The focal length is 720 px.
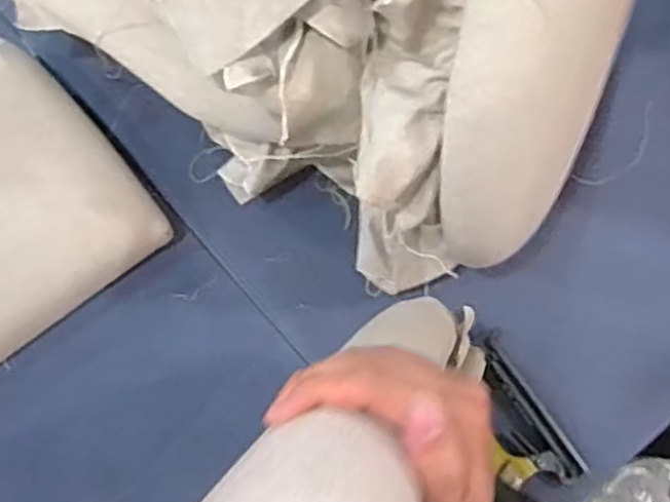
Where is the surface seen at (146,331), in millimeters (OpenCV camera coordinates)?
(-225, 95, 819)

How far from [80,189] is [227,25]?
281 millimetres

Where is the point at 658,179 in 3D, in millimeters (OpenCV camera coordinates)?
(382, -80, 954)

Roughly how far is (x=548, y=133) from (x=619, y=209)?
299 millimetres

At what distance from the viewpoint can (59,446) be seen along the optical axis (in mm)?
764

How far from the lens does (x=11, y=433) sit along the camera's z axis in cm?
76.2

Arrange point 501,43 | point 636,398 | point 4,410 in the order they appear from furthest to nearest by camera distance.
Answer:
point 636,398 > point 4,410 > point 501,43

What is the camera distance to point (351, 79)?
65.7 centimetres

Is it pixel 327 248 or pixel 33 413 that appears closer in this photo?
pixel 33 413

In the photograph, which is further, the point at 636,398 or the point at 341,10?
the point at 636,398

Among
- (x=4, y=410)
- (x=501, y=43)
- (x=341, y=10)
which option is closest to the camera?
(x=501, y=43)

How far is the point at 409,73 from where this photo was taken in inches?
24.04

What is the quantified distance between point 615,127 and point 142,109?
0.59 metres

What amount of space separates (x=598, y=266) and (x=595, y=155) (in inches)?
5.61

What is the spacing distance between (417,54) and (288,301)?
0.32 meters

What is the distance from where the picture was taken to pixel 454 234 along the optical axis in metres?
0.69

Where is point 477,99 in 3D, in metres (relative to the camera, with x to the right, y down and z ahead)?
(0.101, -0.109, 0.572)

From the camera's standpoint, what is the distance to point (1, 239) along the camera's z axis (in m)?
0.77

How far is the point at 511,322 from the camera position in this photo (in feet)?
2.90

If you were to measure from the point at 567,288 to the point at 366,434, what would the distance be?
0.65 meters

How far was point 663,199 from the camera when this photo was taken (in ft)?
3.11

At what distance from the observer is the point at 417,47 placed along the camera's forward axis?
2.134 feet

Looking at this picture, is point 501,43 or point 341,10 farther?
point 341,10
